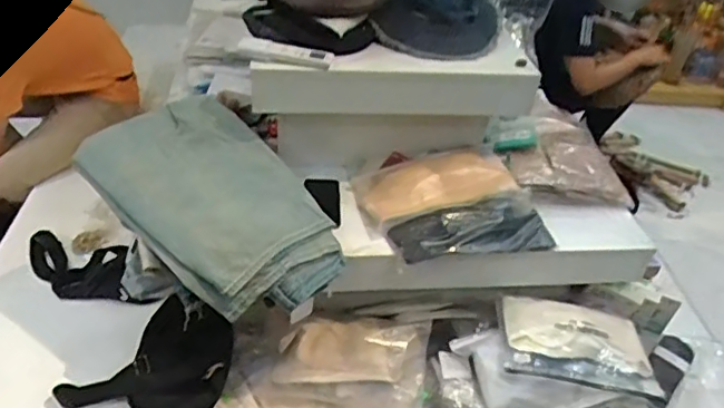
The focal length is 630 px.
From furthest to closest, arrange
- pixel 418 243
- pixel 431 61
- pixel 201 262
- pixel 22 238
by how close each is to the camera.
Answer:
1. pixel 22 238
2. pixel 431 61
3. pixel 418 243
4. pixel 201 262

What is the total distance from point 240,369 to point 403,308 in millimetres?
378

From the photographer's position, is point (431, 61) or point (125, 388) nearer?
point (125, 388)

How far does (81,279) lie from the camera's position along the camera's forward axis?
1.514 m

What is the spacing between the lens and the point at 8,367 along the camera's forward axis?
1333 millimetres

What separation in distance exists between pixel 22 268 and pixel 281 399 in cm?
74.7

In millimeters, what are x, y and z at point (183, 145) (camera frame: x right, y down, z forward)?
(-359, -117, 1259)

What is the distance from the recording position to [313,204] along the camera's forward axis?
123.5cm

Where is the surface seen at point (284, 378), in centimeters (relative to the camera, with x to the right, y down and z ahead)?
(-15.8, 35.5, 127.5)

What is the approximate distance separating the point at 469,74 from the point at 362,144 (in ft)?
0.944

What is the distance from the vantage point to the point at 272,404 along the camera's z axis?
4.197 ft

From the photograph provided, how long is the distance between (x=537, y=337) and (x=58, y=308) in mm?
1065

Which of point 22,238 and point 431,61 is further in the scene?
point 22,238

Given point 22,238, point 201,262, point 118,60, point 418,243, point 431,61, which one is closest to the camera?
point 201,262

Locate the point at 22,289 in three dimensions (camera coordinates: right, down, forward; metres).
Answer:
(-0.802, 0.201, 1.482)

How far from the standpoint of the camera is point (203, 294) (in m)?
1.105

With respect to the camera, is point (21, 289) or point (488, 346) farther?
point (21, 289)

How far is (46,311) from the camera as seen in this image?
1434 millimetres

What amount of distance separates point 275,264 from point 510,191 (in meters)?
0.539

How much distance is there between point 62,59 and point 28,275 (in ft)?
2.419

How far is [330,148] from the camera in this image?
1.429 metres

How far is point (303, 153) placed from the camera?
143.1 cm

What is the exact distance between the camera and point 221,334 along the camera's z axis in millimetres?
1310
